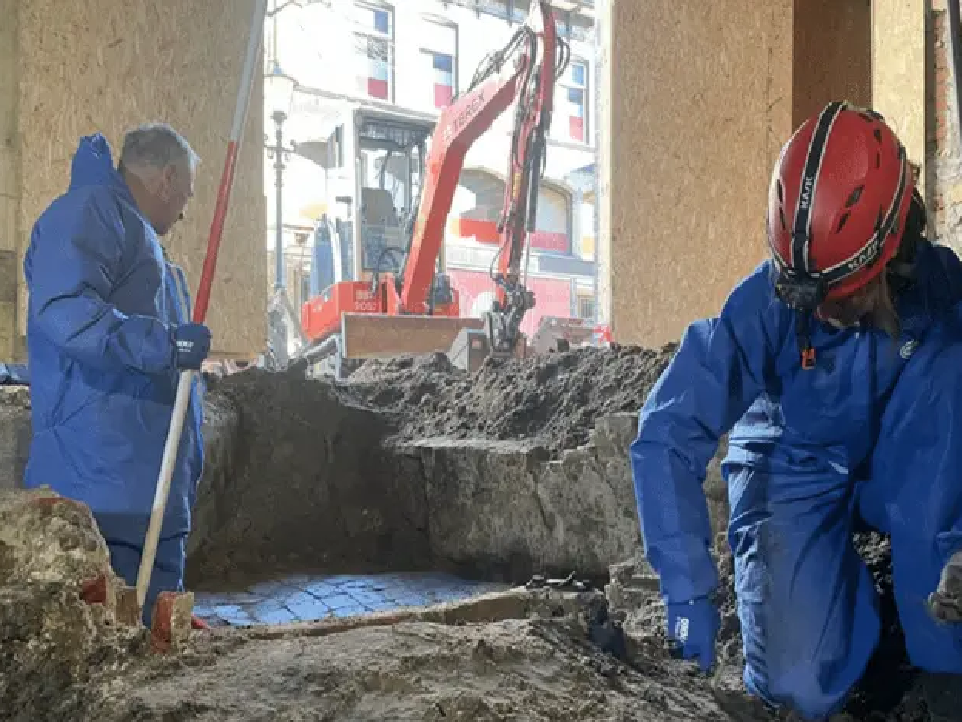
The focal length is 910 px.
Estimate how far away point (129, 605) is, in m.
2.090
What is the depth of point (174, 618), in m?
2.066
